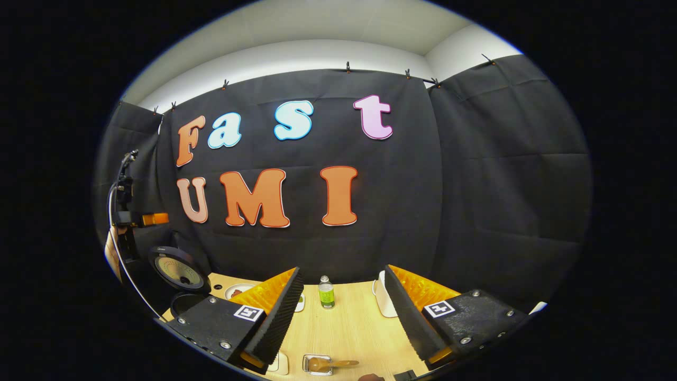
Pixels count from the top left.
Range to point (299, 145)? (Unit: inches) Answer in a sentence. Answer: Point (299, 145) appears at a camera distance of 29.4 inches.
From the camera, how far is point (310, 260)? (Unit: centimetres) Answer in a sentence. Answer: The distance between the lens and point (310, 260) is 80.7 centimetres.
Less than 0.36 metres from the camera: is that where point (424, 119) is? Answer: no
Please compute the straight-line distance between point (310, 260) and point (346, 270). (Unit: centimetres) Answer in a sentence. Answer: A string stretched from point (310, 260) to point (346, 270) would measure 20.1 centimetres.
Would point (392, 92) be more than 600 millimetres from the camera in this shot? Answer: yes
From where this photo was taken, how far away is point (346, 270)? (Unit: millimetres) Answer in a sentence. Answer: Point (346, 270) sits 818 millimetres from the camera.
